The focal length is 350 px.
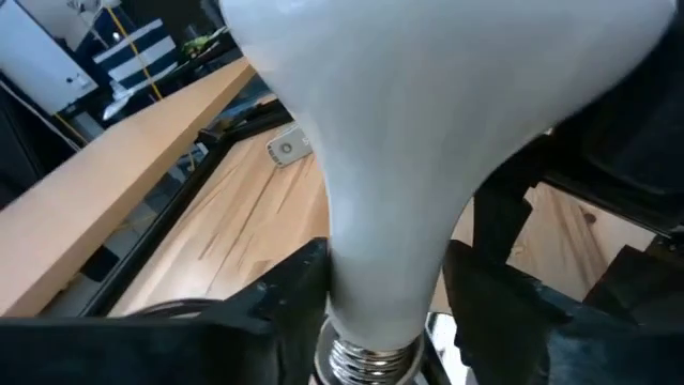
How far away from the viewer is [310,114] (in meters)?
0.073

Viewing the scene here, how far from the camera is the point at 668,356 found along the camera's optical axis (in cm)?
3.7

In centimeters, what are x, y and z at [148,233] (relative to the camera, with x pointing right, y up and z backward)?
(-23.6, -5.0, -42.1)

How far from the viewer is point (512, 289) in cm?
7.0

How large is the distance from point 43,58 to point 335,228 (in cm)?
266.0

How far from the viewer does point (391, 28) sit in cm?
5.4

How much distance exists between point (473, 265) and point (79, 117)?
277.7 centimetres

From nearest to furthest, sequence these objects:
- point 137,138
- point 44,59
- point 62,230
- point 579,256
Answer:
point 579,256, point 62,230, point 137,138, point 44,59

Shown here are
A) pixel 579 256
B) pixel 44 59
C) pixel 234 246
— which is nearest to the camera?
pixel 579 256

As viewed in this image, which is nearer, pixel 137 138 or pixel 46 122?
pixel 137 138

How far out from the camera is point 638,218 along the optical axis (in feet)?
0.392

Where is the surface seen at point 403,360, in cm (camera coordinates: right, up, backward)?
(2.0, -5.6, -11.4)

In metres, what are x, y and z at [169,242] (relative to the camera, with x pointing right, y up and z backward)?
(-0.204, -0.059, -0.410)

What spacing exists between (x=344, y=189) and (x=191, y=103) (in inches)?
32.03

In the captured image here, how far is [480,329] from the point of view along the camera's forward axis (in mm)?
80

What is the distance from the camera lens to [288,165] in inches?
16.30

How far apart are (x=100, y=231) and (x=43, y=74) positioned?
2.258m

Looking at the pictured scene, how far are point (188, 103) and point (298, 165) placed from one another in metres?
0.537

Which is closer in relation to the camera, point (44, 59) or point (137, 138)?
point (137, 138)

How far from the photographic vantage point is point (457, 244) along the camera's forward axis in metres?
0.099

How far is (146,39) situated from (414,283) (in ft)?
5.904

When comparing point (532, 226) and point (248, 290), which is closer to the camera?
point (248, 290)

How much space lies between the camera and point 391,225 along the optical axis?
83 mm
